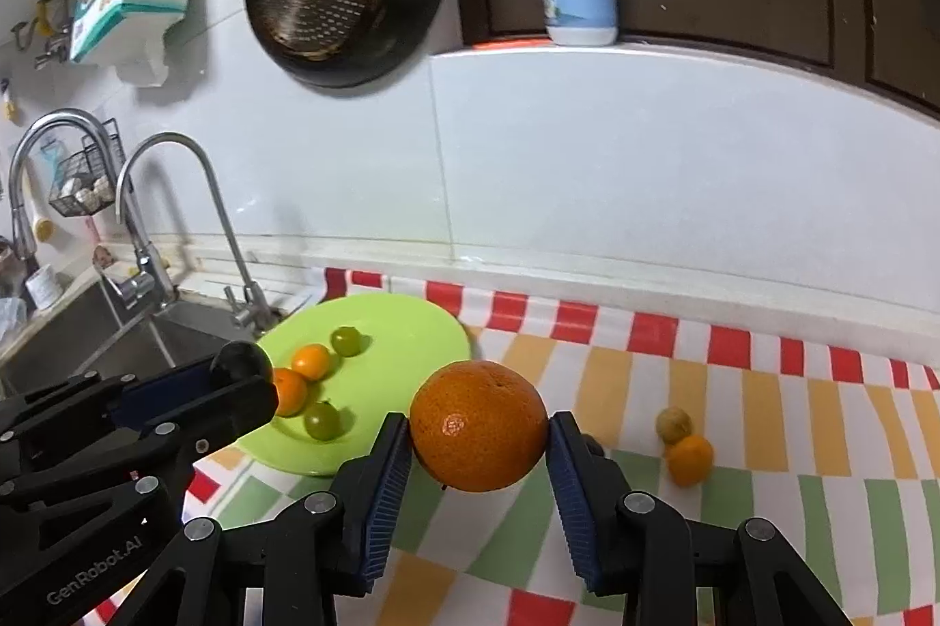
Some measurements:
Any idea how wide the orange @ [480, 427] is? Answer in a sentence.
The real-world width of the orange @ [480, 427] is close to 38 mm.
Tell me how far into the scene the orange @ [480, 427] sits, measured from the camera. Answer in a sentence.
The orange @ [480, 427] has a depth from the camera of 105 mm.
